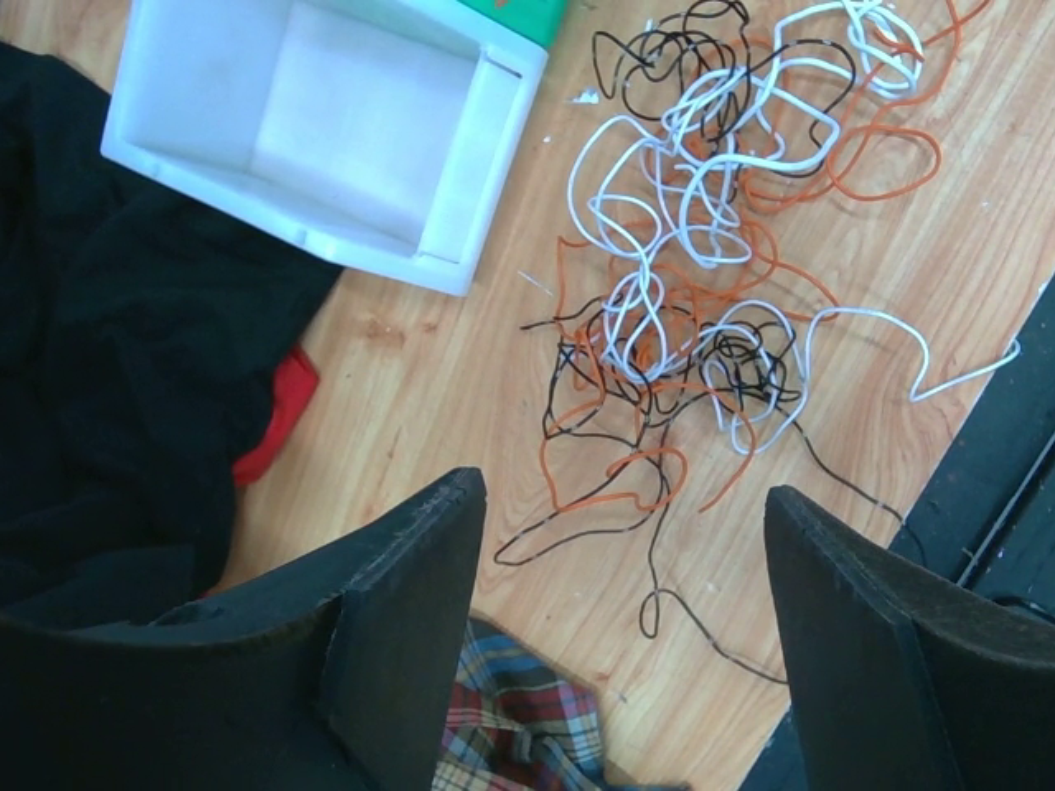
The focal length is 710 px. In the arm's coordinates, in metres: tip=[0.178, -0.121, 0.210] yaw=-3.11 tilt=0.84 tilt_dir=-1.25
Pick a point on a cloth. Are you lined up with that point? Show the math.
Cloth: pixel (116, 308)
Where the gripper would land if lowered vertically: (756, 413)
Gap right in the image ~ -0.350 m
Gap up in the image ~ 0.046 m
Image right, in the arm's axes = (cos(yaw), sin(yaw)) = (cos(-3.11), sin(-3.11)) = (-1.000, -0.032)
Image up, in the arm's axes = (-sin(yaw), cos(yaw)) = (0.032, -1.000)
Move = gap right * image right + gap up * image up = -0.350 * (-1.000, -0.032) + 0.046 * (0.032, -1.000) = (0.351, -0.035) m
Goal = tip + move = (0.178, -0.121) + (0.351, -0.035) = (0.529, -0.156) m
Length of the move = sqrt(0.351**2 + (-0.035)**2) = 0.353 m
Lined up (within 0.02 m)? 0.353 >= 0.02, so no
